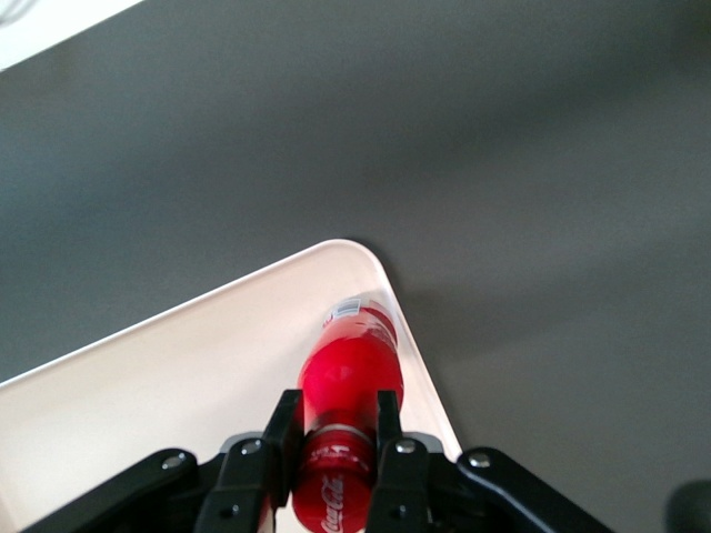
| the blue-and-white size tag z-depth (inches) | Not visible. |
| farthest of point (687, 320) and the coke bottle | point (687, 320) |
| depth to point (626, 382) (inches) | 12.1 |
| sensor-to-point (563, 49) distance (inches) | 11.7 |
